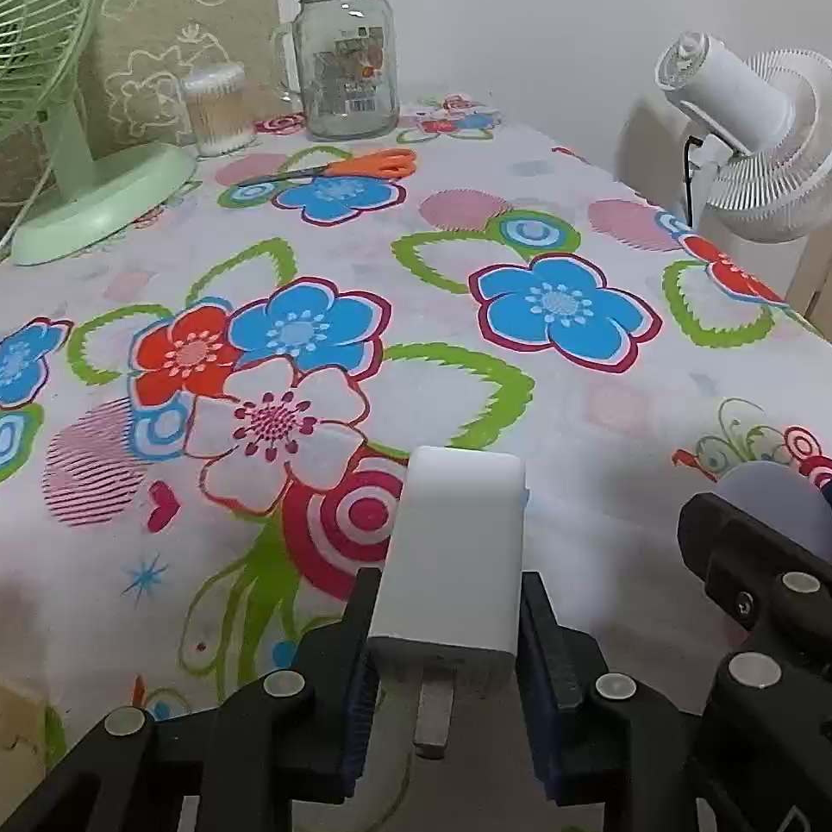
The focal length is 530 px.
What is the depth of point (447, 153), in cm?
34.0
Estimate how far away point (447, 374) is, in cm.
19.8
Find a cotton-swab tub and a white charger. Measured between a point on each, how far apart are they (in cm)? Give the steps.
Cotton-swab tub: at (215, 109), depth: about 35.1 cm
White charger: at (451, 548), depth: about 9.9 cm
Difference across the image: about 36.1 cm
Depth difference = 35.1 - 9.9 = 25.2 cm
Total distance = sqrt(difference across the image^2 + depth difference^2) = sqrt(36.1^2 + 25.2^2) = 44.0 cm
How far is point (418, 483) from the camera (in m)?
0.110
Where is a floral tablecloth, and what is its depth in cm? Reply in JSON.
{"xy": [610, 415], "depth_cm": 18.4}
